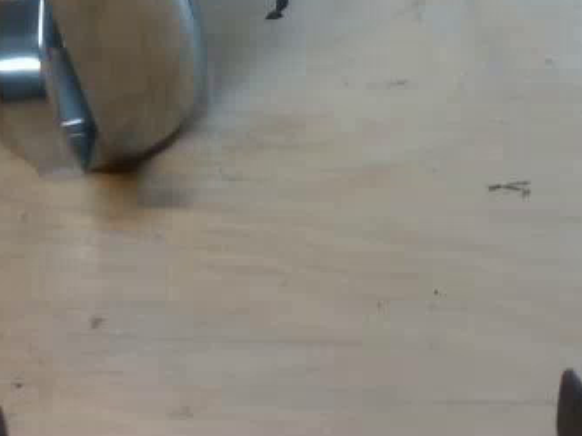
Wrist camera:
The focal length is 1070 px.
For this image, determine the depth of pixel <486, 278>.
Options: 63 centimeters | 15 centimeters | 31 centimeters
31 centimeters
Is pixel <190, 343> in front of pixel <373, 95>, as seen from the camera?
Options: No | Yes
Yes
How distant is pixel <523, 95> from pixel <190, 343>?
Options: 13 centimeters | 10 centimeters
13 centimeters
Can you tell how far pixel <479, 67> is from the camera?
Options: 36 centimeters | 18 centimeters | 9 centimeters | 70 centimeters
36 centimeters
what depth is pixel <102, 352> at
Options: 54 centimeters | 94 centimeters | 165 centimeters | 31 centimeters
31 centimeters
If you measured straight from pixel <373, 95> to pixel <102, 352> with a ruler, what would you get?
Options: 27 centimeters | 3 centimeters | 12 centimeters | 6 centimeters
12 centimeters
